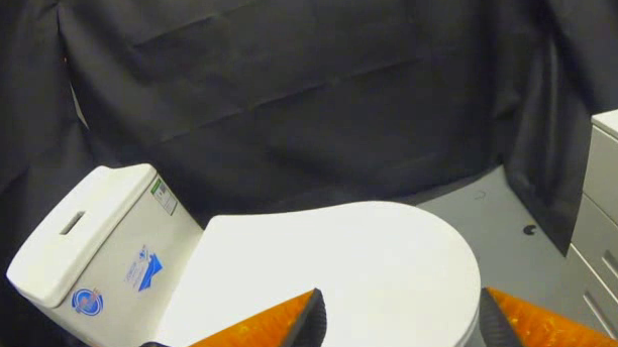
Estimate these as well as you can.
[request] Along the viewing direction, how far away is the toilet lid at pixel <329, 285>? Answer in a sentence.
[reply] The distance from the camera to the toilet lid at pixel <329, 285> is 0.399 metres.
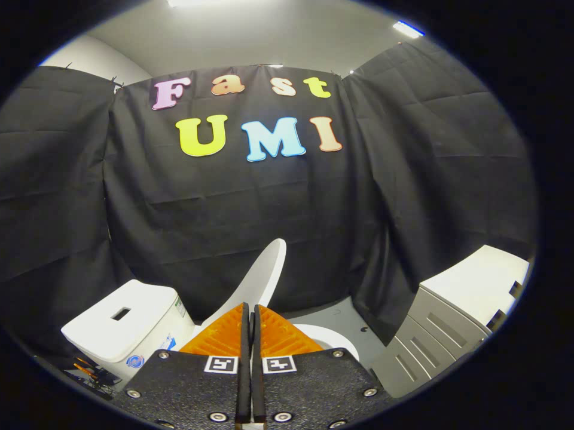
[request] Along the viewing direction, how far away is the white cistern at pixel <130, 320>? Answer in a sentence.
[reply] The distance from the camera to the white cistern at pixel <130, 320> is 0.254 metres.
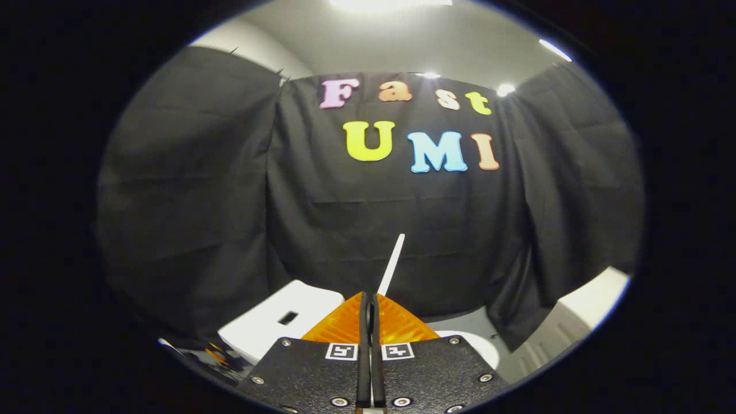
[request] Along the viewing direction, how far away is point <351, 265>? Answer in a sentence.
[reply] The distance from the camera to point <351, 265> is 1.115 metres.
